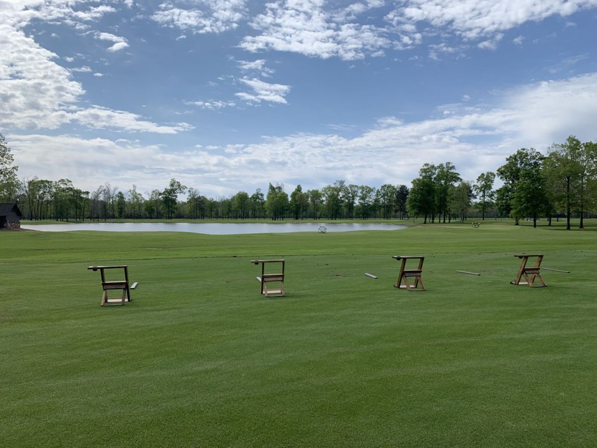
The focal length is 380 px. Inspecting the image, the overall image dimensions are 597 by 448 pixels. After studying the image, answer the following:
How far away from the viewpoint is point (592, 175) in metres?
63.0

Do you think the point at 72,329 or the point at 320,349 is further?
the point at 72,329

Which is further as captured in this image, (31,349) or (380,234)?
(380,234)

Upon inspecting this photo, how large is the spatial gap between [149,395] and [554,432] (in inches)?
203

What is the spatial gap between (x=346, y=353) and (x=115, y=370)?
154 inches

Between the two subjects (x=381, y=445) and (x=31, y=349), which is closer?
(x=381, y=445)

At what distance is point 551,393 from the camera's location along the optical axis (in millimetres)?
5367

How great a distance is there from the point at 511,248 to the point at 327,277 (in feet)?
66.2

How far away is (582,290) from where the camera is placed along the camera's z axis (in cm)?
1268

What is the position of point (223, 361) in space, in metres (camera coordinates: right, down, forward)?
(-1.30, 2.37, 6.53)

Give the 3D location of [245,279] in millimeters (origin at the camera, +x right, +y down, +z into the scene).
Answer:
(-2072, 2164, 14945)

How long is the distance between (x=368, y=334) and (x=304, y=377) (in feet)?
8.15

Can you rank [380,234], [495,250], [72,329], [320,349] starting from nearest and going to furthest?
[320,349] → [72,329] → [495,250] → [380,234]

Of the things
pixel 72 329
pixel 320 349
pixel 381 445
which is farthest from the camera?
pixel 72 329

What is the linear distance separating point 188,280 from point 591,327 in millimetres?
12350

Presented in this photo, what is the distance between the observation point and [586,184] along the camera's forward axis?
206 ft

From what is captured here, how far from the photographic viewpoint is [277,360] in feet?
21.4

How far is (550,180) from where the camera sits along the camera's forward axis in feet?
215

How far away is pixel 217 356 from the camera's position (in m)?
6.78

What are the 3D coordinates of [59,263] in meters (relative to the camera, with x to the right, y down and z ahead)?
(-12.69, 2.12, 20.23)

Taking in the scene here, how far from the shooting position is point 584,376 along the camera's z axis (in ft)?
19.4

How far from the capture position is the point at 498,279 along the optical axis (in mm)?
14844

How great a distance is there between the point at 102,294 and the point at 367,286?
28.9ft
